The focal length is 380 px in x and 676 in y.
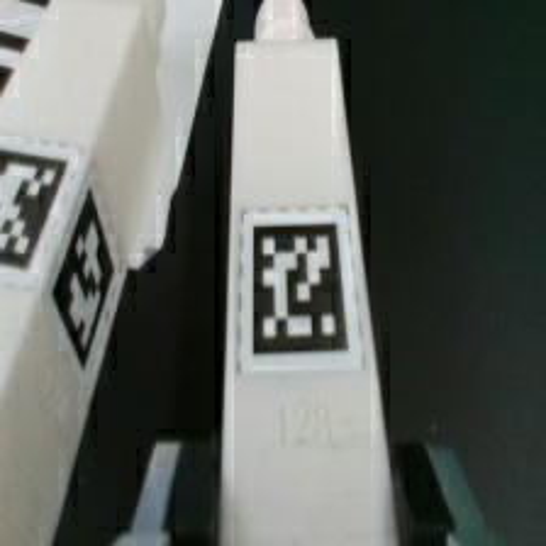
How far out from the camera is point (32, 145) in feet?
0.325

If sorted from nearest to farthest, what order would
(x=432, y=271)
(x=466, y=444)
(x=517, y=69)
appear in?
1. (x=466, y=444)
2. (x=432, y=271)
3. (x=517, y=69)

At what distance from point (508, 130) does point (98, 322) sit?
0.150 m

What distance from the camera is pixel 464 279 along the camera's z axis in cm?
12.3

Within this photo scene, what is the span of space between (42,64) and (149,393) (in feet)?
0.202

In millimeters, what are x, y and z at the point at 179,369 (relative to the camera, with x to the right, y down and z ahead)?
(-28, 16, 110)

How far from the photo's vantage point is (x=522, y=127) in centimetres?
15.0

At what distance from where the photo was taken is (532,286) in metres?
0.122

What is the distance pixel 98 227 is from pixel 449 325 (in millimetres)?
102

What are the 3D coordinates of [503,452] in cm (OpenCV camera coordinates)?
(6.0, 2.7, 10.3)

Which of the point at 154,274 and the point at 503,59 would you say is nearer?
the point at 154,274

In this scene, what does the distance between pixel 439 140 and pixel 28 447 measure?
5.54 inches

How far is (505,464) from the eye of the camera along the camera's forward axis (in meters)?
0.101

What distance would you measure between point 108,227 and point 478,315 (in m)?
0.110

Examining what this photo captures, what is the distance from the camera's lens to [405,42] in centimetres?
16.9

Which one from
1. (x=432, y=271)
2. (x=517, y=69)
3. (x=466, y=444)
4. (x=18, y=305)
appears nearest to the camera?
(x=18, y=305)

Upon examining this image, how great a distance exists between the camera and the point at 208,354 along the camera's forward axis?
0.112 metres

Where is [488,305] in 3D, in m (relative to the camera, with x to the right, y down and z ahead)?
(0.065, 0.006, 0.119)

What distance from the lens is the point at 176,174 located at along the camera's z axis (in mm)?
137

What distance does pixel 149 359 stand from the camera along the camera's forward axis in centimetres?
11.2

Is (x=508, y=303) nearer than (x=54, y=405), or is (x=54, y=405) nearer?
(x=54, y=405)

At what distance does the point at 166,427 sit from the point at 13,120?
61 mm

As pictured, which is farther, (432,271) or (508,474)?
(432,271)
